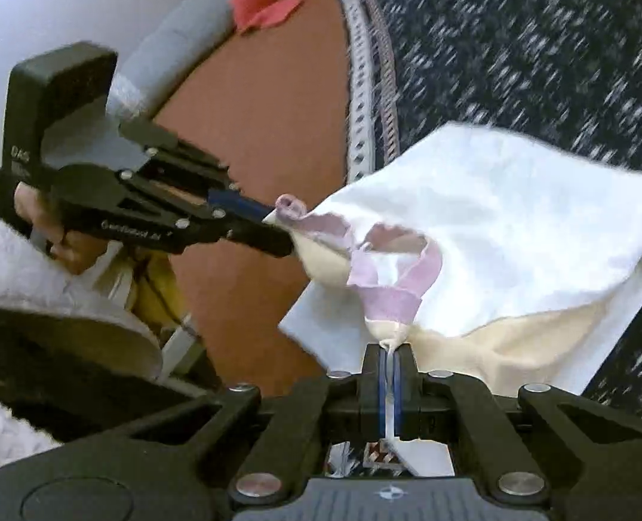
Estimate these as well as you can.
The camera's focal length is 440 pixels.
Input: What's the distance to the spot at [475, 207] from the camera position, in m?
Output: 0.262 m.
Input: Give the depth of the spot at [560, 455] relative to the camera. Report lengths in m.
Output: 0.060 m.
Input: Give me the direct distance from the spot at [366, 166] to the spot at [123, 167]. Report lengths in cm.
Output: 21.2 cm.
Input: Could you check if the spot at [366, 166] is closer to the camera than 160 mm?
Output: No.
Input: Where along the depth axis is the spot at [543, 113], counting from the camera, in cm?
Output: 29.7 cm.
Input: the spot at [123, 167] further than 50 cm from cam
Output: No.
